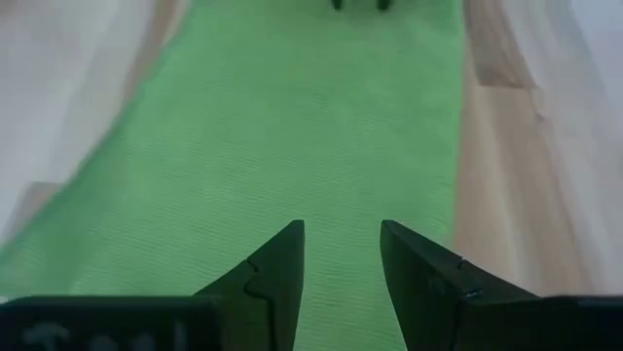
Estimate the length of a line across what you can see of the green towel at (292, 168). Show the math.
True size ≈ 20.7 cm
Endpoints: (92, 155), (453, 180)
Size in the image = √((453 − 92)² + (180 − 155)²) = 362 px
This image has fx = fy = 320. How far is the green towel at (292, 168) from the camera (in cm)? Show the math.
Depth = focal length × true size ÷ size in the image = 320 × 20.7 ÷ 362 = 18.3 cm
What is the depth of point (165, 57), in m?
0.216
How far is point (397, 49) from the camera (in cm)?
22.2
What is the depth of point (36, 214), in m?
0.166
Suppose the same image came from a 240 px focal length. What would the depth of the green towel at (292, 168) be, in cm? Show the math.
Depth = focal length × true size ÷ size in the image = 240 × 20.7 ÷ 362 = 13.7 cm
